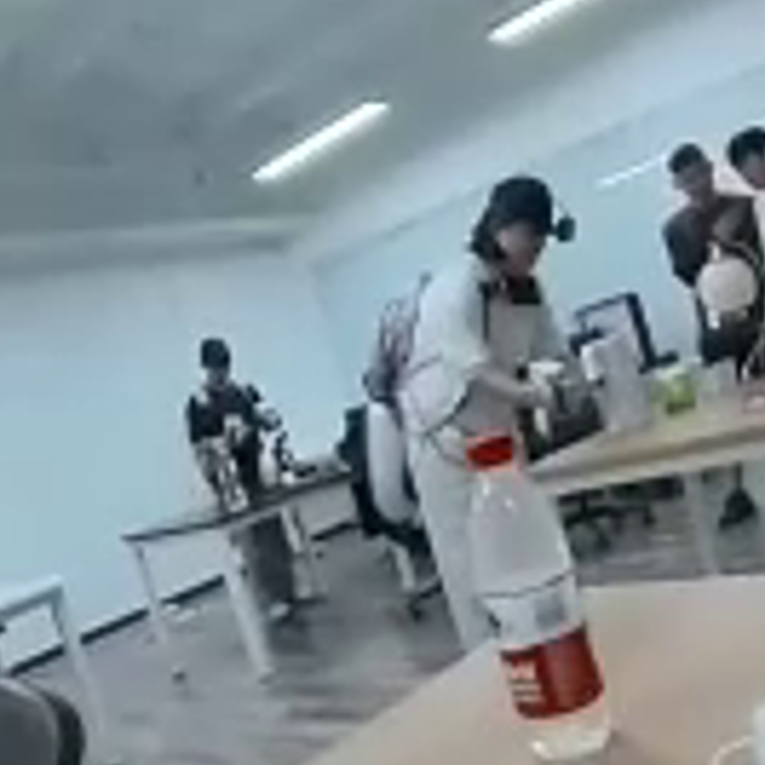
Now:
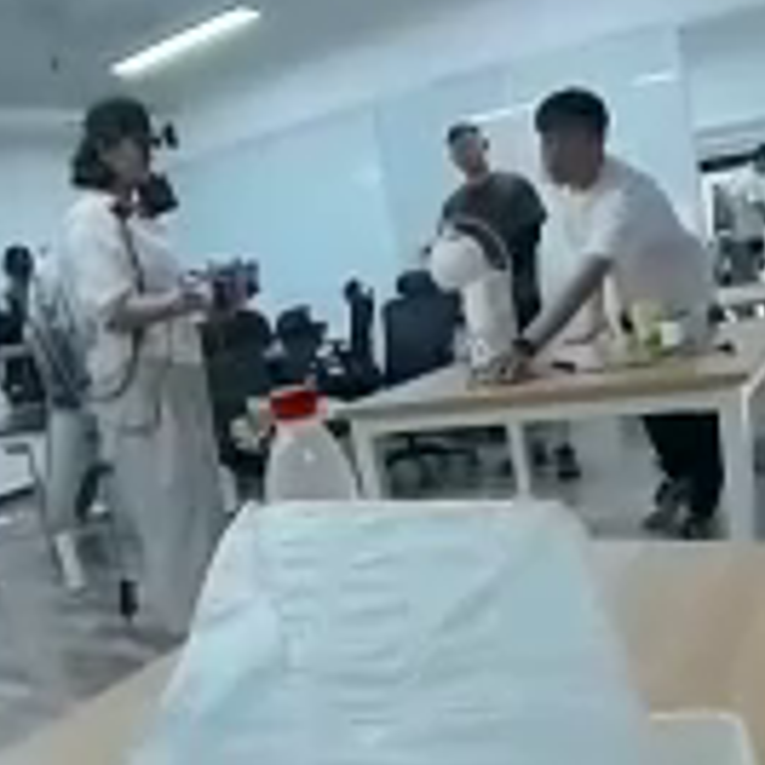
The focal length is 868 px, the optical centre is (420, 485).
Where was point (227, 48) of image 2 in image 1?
[362, 142]
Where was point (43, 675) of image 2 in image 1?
[236, 760]
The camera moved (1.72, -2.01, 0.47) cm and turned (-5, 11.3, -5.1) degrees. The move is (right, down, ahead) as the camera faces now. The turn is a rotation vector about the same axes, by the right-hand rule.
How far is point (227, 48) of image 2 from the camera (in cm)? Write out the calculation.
Match in image 1: (362, 142)
Lens distortion: too large to triangulate
Depth by eye ~ 565.2 cm
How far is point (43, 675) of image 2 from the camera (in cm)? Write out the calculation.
Match in image 1: (236, 760)
Lens distortion: too large to triangulate
Depth by eye ~ 274.2 cm
